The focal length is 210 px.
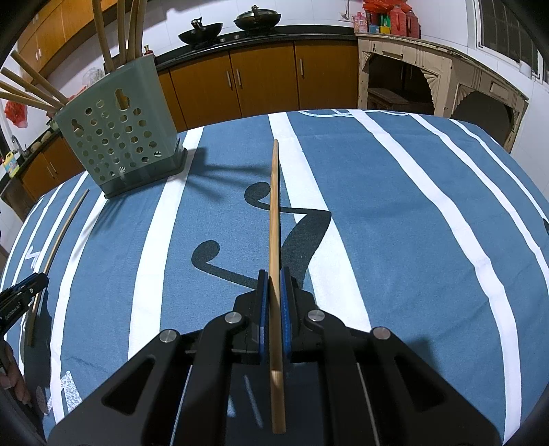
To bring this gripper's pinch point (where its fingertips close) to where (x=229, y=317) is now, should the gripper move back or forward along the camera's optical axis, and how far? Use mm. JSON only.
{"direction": "back", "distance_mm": 54}

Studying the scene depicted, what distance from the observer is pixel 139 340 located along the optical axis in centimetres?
10.7

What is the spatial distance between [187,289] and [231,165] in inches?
5.54

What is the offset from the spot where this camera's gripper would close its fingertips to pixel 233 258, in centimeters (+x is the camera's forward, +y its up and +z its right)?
(1.6, 1.1, -3.0)

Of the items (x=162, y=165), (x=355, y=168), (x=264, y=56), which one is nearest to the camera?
(x=355, y=168)

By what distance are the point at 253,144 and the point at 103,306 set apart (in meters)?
0.24

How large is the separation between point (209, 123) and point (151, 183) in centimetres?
123.4

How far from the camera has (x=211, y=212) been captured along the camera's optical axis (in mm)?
178

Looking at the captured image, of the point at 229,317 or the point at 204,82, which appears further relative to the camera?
the point at 204,82

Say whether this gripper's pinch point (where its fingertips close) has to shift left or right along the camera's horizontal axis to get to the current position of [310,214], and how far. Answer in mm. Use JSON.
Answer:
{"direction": "right", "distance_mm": 27}

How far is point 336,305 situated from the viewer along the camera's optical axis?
0.12 metres

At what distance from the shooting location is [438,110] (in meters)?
0.51

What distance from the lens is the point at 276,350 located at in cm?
8.5

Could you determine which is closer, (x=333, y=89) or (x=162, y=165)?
(x=162, y=165)

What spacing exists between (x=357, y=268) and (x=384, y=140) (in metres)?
0.19

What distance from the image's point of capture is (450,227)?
0.14m

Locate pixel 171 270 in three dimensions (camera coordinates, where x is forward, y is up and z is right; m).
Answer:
(0.143, -0.036, -0.077)

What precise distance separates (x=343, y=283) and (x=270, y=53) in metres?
1.31

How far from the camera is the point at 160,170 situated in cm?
22.1

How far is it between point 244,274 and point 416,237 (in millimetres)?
132

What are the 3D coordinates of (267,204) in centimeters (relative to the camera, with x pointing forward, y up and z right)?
(17.6, 1.5, -0.5)

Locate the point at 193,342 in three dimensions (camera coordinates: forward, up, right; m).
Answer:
(0.068, -0.046, -0.031)

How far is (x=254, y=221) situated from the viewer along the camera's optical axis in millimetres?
165

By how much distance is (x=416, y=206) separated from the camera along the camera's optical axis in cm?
15.8

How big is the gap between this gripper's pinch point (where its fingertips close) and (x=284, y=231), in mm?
41

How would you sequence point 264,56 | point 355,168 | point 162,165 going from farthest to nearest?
point 264,56
point 162,165
point 355,168

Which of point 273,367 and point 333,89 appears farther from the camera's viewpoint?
point 333,89
